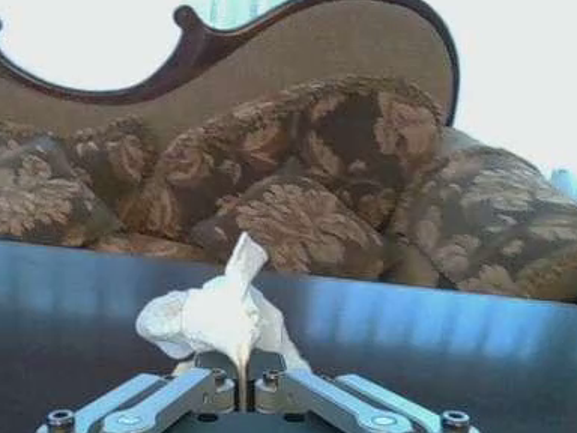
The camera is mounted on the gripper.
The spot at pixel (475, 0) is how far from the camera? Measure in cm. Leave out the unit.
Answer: 227
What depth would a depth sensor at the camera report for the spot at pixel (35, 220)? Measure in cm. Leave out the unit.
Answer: 125
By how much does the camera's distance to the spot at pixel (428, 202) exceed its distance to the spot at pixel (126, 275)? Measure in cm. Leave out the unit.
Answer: 93
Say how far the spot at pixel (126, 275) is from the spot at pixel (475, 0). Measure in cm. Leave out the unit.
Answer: 213
